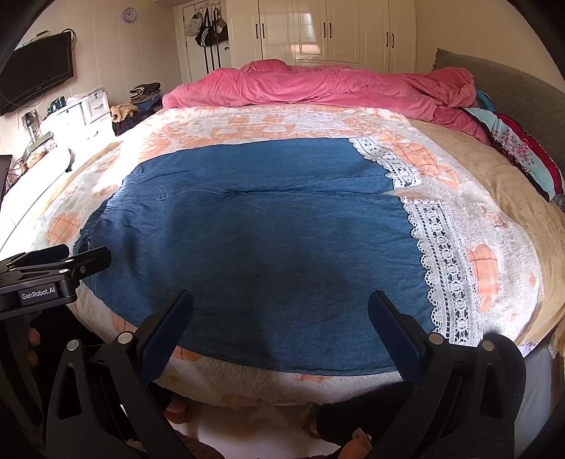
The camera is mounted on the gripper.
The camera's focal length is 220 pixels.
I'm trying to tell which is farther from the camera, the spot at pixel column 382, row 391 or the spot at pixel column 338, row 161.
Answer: spot at pixel column 338, row 161
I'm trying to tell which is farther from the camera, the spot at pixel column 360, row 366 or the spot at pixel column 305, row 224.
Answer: spot at pixel column 305, row 224
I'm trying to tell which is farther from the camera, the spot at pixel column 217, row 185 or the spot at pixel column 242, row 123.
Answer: spot at pixel column 242, row 123
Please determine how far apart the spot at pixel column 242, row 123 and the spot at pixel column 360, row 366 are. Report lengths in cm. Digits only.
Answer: 61.3
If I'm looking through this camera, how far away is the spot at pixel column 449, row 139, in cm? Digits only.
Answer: 52.4
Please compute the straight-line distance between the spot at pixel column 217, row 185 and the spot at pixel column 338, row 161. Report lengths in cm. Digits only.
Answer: 20.7
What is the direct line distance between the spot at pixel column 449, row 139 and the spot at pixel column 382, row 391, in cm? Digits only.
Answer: 77.5
